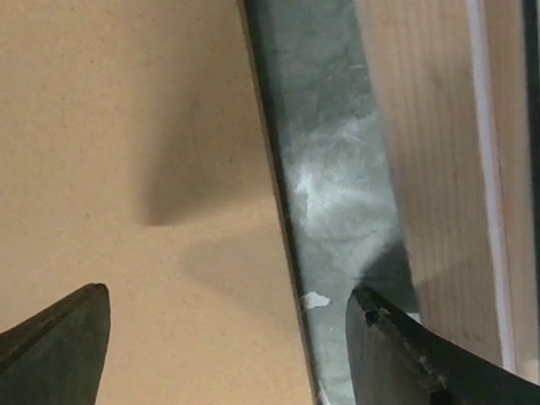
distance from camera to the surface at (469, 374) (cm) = 9
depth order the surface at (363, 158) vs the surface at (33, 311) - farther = surface at (33, 311)
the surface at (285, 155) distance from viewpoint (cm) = 13
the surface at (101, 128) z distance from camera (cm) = 15
